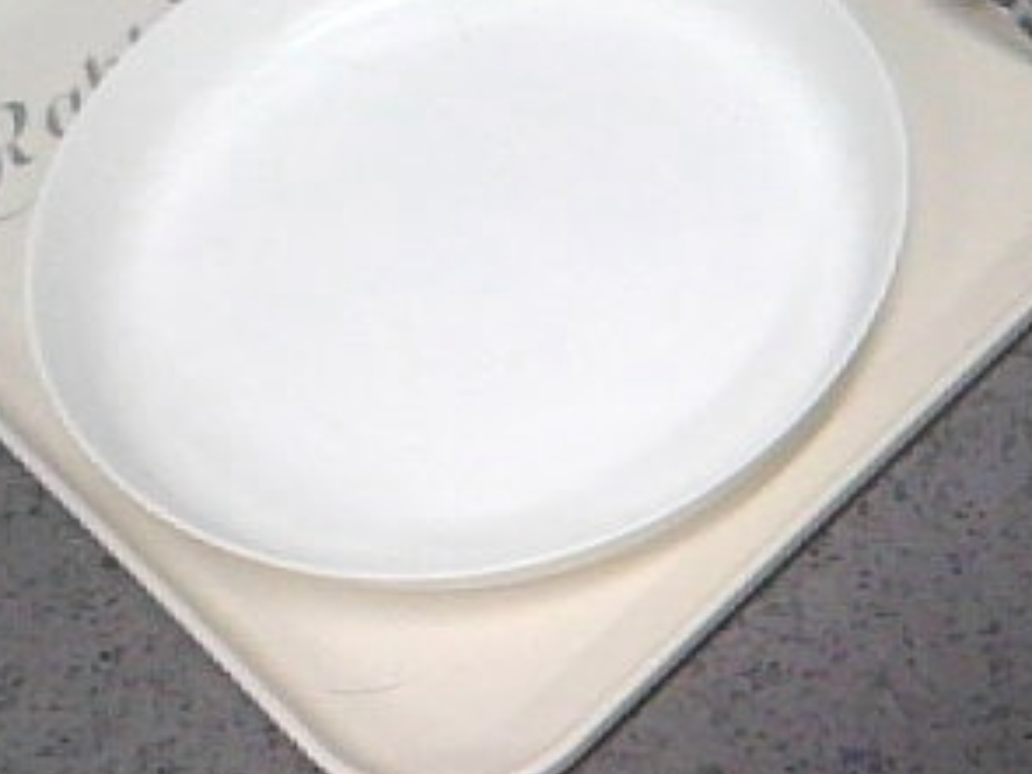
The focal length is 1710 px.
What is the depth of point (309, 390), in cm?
35.6
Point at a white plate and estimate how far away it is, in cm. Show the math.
Pixel: (481, 218)
Endpoints: (33, 234), (900, 234)
Apparent size = 900 - 33 = 867 px
Real size ≈ 18.2 cm
Depth = focal length * real size / apparent size = 1710 * 18.2 / 867 = 35.9 cm
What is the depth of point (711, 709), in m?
0.314
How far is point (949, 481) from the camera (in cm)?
33.2
